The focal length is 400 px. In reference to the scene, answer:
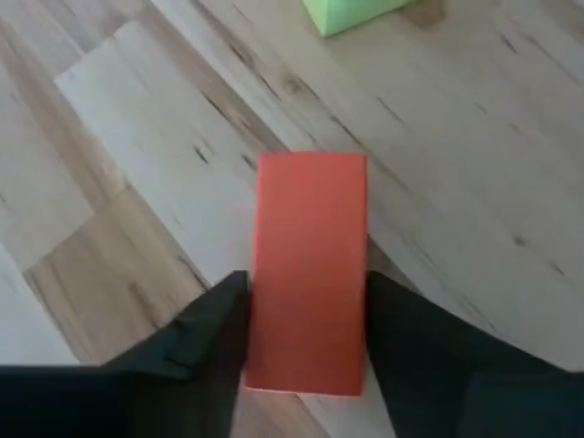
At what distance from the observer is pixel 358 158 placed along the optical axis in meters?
0.099

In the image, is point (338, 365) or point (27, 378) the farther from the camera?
point (338, 365)

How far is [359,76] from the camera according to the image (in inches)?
4.77

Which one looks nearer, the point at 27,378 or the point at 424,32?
the point at 27,378

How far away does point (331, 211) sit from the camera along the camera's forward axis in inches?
3.83

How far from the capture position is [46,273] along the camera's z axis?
0.113 meters

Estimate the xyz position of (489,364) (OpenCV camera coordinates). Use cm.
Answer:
(3.1, 2.3, 6.2)

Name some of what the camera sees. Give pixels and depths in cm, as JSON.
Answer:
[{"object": "red oblong brick", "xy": [308, 243], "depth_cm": 9.6}]

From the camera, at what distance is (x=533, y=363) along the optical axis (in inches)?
2.47

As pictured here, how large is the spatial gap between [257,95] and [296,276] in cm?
6.0

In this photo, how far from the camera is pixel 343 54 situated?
123mm

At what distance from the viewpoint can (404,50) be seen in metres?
0.122

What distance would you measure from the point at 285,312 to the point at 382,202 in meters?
0.043

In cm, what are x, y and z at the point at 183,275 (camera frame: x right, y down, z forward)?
(-3.1, 1.6, 11.1)

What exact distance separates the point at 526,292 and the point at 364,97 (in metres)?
0.070

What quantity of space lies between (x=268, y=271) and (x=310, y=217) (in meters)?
0.017

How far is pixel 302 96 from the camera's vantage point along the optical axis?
121 mm

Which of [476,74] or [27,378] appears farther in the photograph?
[476,74]
